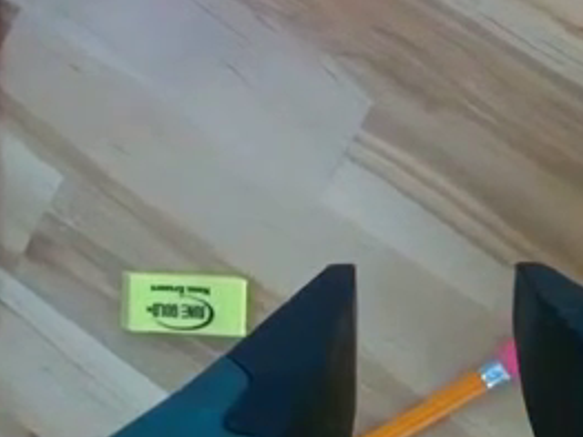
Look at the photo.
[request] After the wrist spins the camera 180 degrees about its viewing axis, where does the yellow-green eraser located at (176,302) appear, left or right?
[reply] right
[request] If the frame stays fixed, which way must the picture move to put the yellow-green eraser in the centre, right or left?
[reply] right
